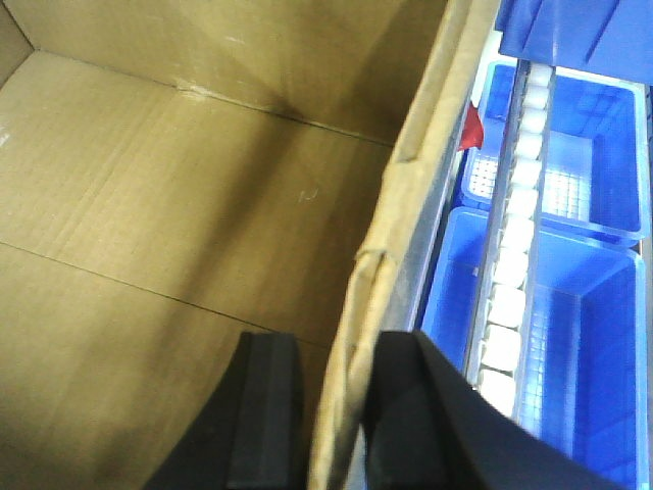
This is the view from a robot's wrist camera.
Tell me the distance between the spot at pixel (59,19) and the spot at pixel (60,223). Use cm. 14.3 cm
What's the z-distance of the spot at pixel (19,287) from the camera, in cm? 30.4 cm
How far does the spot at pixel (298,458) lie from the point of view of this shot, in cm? 8.2 cm
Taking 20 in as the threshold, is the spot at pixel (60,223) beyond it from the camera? nope
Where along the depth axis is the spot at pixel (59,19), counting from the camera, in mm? 349 mm
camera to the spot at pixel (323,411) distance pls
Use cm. 10.0 cm
